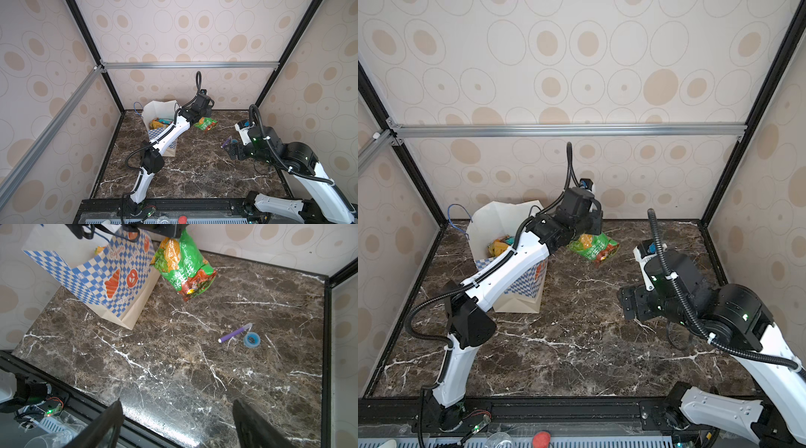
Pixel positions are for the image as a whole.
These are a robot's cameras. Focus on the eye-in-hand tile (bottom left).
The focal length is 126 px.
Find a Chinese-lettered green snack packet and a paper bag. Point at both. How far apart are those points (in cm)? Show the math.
Chinese-lettered green snack packet: pixel (186, 266), depth ≈ 25.2 cm
Paper bag: pixel (93, 278), depth ≈ 27.2 cm
Difference across the image ≈ 20.2 cm
Depth difference = 27.2 - 25.2 = 2.0 cm
Straight-line distance = √(difference across the image² + depth difference²) = √(20.2² + 2.0²) = 20.3 cm
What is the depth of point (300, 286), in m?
0.49
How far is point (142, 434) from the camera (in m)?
0.39
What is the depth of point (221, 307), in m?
0.50
